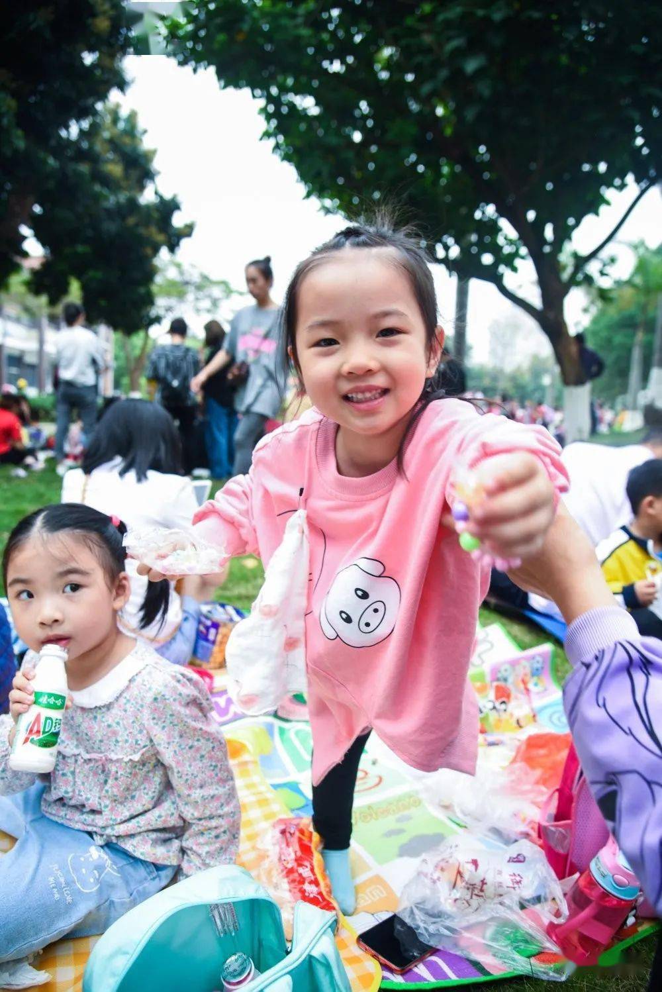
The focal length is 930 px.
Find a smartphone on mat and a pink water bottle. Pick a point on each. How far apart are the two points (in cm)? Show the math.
Smartphone on mat: pixel (394, 944), depth ≈ 135.1 cm
Pink water bottle: pixel (596, 906), depth ≈ 126.5 cm
Offset in the image plane ≈ 28.6 cm
Depth offset = 135.1 - 126.5 = 8.6 cm
Straight-line distance = √(offset in the image plane² + depth offset²) = √(28.6² + 8.6²) = 29.9 cm
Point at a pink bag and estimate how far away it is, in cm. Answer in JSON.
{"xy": [571, 822], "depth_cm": 138.6}
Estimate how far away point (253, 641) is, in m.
1.248
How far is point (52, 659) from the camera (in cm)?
118.3
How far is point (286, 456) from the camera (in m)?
1.286
